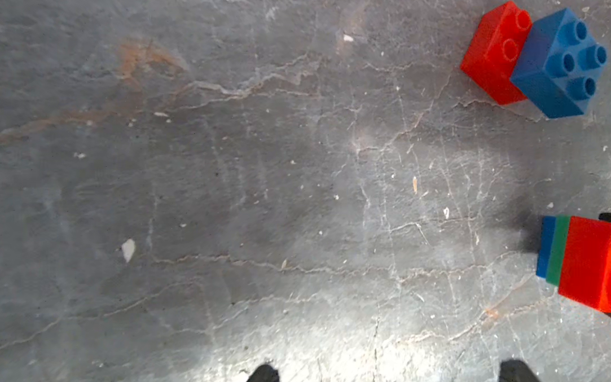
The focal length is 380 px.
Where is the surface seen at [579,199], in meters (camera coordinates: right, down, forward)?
(0.160, 0.005, 0.194)

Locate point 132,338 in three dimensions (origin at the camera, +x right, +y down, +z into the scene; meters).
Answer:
(-0.054, 0.045, 0.141)

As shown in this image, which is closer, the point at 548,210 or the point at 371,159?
the point at 371,159

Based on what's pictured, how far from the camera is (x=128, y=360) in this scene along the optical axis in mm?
141

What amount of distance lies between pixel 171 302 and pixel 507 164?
160 mm

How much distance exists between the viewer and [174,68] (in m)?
0.141

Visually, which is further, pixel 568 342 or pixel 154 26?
pixel 568 342

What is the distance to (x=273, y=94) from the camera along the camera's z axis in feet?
0.489

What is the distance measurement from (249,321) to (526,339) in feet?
0.476

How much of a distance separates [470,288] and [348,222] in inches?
2.86

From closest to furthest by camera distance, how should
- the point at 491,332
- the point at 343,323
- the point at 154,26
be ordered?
the point at 154,26 < the point at 343,323 < the point at 491,332

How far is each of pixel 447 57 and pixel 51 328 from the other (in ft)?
0.577

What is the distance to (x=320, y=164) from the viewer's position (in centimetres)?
15.4

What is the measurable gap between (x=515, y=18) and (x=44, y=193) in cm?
18.5

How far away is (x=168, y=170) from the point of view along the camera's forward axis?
0.141 meters

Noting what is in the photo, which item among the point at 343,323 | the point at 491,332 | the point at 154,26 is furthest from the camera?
the point at 491,332

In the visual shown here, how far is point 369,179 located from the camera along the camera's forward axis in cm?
16.0

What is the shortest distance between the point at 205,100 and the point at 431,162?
97 mm

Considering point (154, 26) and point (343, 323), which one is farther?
point (343, 323)

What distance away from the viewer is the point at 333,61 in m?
0.154

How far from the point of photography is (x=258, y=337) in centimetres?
15.0

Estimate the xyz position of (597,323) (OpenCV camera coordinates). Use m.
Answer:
(0.176, 0.076, 0.200)

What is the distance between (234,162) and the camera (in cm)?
14.7
